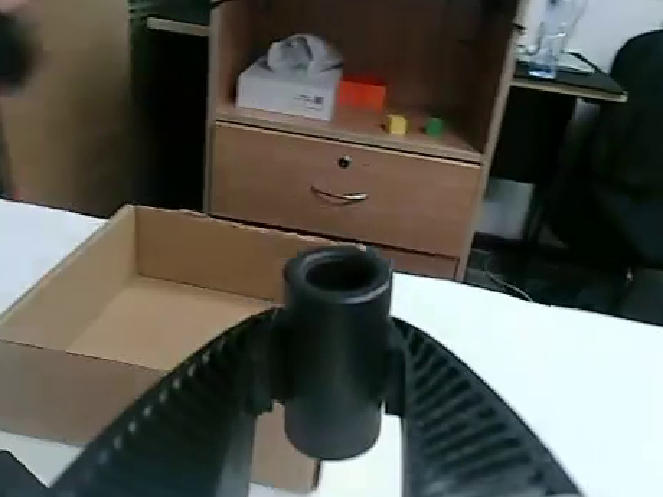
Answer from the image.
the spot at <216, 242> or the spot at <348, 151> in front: spot at <216, 242>
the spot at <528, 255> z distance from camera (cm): 202
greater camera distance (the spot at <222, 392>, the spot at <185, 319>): spot at <185, 319>
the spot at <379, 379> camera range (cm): 13
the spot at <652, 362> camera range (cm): 41
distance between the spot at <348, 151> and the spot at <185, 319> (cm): 91
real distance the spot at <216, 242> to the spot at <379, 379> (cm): 32
